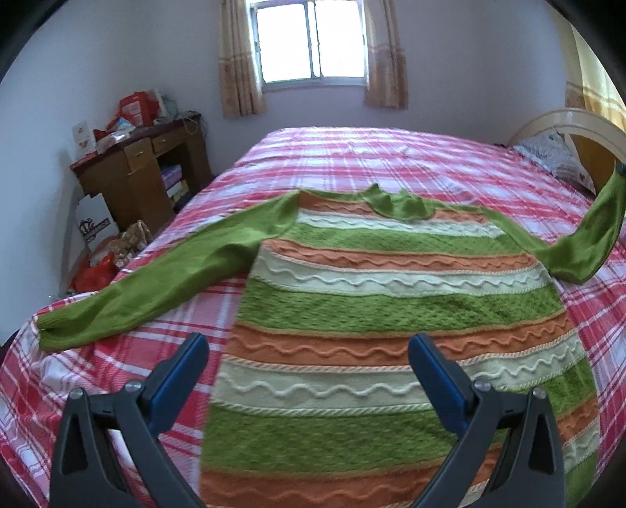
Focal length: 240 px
camera to the sweater at pixel <391, 313> distance pls
Answer:
About 20.7 centimetres
Pixel <264, 89> farther than the cluttered wooden desk at pixel <141, 176> by?
Answer:
About 49.7 centimetres
farther from camera: pixel <323, 296> or the red plaid bedspread at pixel <352, 156>?
Answer:
The red plaid bedspread at pixel <352, 156>
Which has the larger depth value, pixel <337, 78> or pixel <160, 262>?
Answer:
Pixel <337, 78>
Of pixel <154, 146> and pixel <350, 201>, which lies nearer to the camera?
Answer:
Pixel <350, 201>
What's the distance to pixel <287, 68> from the camera position?
Answer:
About 156.8 centimetres
